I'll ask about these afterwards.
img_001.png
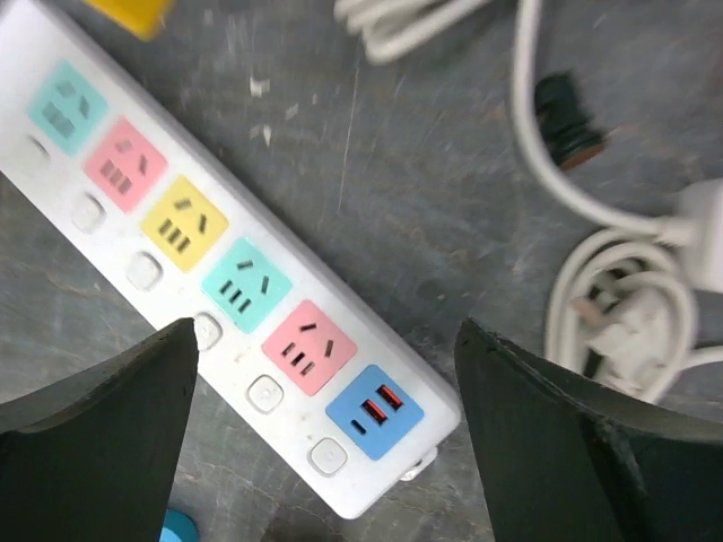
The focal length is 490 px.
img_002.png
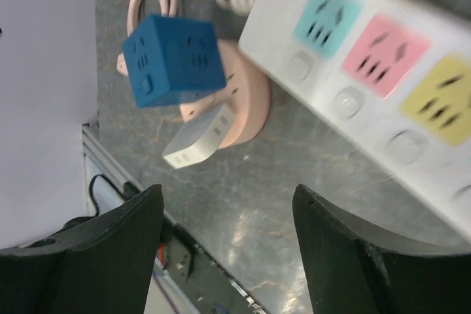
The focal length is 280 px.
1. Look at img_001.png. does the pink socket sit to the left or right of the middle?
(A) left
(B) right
A
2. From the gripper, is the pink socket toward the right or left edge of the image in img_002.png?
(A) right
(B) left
A
